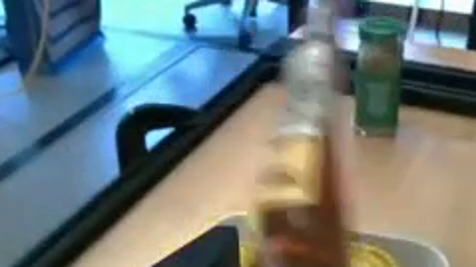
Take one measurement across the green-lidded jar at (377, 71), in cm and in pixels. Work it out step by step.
Actual size: about 11.2 cm
Edges: (374, 134), (380, 16)
Size in pixels = sqrt((380 - 374)^2 + (134 - 16)^2) = 118 px
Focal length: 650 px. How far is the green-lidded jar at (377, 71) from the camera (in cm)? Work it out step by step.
Distance from the camera = focal length * actual size / size in pixels = 650 * 11.2 / 118 = 61.7 cm
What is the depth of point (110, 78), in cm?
284.8
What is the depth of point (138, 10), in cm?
348.1
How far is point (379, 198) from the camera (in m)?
0.54
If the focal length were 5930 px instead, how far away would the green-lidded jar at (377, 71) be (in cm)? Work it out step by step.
Distance from the camera = focal length * actual size / size in pixels = 5930 * 11.2 / 118 = 562.8 cm
